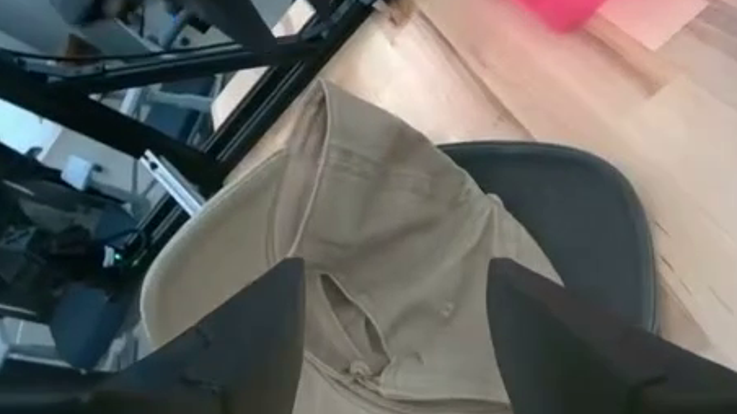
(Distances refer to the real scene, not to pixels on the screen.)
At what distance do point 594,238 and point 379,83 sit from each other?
29.7 cm

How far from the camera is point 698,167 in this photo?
12.01 inches

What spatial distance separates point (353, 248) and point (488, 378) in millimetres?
89

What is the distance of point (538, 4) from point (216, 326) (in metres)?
0.431

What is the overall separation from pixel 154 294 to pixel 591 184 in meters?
0.252

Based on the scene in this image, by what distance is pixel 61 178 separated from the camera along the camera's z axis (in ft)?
6.131

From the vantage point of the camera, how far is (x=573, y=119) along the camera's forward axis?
372 millimetres

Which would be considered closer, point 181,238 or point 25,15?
point 181,238

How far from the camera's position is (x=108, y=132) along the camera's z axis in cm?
60.8

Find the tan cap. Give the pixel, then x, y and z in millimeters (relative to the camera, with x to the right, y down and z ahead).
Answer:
(372, 253), at (2, 24, 279)

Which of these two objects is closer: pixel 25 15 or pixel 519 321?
pixel 519 321

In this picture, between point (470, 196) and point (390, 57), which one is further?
point (390, 57)

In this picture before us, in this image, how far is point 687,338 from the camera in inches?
11.01

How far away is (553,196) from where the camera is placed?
1.093 ft

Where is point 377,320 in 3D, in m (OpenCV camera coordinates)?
(0.004, 0.058, 0.274)

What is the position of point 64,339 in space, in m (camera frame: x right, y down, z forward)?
(-1.040, 0.454, 1.773)

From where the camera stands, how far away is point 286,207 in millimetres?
261

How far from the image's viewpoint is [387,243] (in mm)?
281
